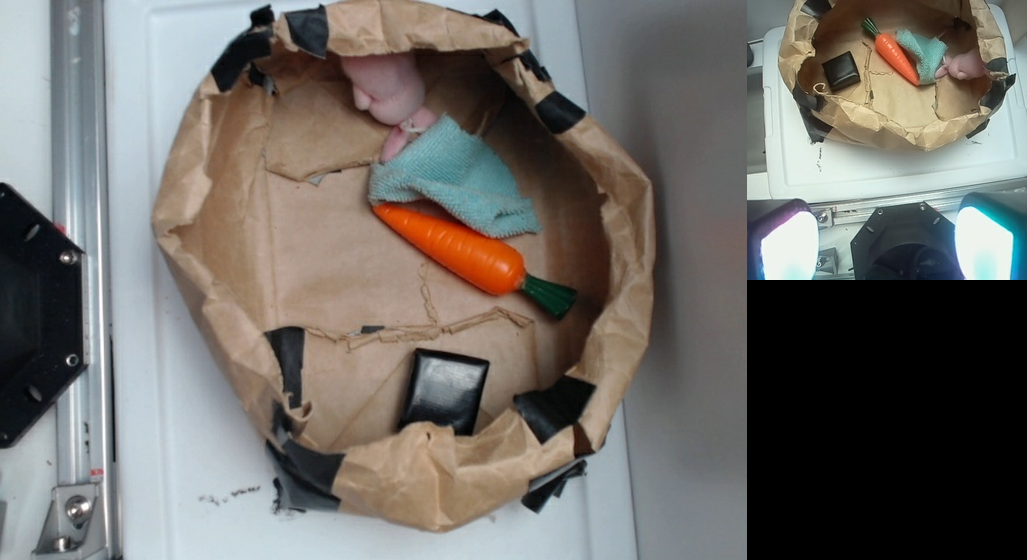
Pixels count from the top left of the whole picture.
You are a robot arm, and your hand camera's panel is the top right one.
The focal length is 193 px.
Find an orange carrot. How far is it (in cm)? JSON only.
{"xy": [897, 51], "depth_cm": 28.7}
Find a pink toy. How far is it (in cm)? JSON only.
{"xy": [967, 64], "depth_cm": 25.7}
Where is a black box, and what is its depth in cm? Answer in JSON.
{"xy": [841, 69], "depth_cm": 28.2}
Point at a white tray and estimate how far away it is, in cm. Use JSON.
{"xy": [895, 167], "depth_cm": 29.2}
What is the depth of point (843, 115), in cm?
18.0
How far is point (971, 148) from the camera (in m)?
0.293
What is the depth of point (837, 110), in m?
0.180
